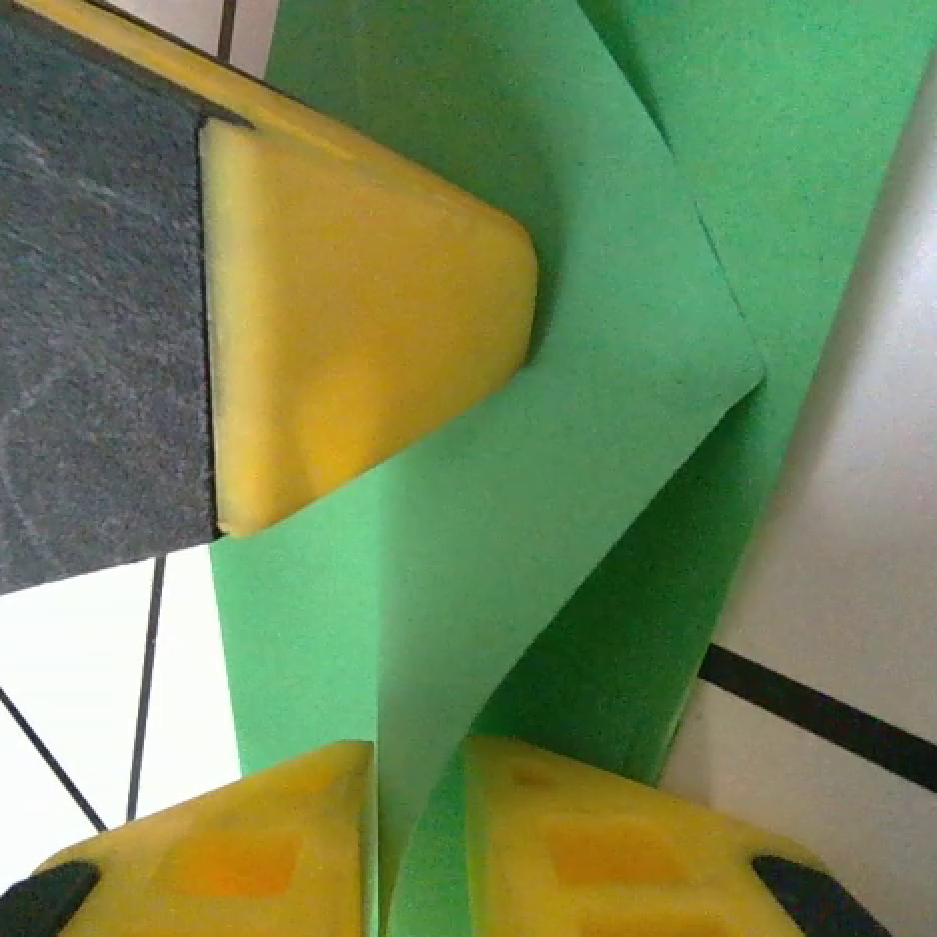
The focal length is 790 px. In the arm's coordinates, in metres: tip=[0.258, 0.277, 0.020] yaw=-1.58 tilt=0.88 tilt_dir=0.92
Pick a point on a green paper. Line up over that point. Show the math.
Green paper: at (404, 590)
Spot straight below the gripper: (452, 766)
Gap right in the image ≈ -0.009 m
Gap up in the image ≈ 0.021 m
Image right, in the arm's axes = (cos(yaw), sin(yaw)) = (cos(-1.58), sin(-1.58)) = (-0.009, -1.000)
Image up, in the arm's axes = (-sin(yaw), cos(yaw)) = (1.000, -0.009)
Move = gap right · image right + gap up · image up = -0.009 · (-0.009, -1.000) + 0.021 · (1.000, -0.009) = (0.021, 0.009) m
Target = tip + move = (0.258, 0.277) + (0.021, 0.009) = (0.279, 0.286) m
Distance to move = √(0.021² + 0.009²) = 0.023 m
Lined up to begin with (within 0.02 m)? 0.023 ≥ 0.02, so no
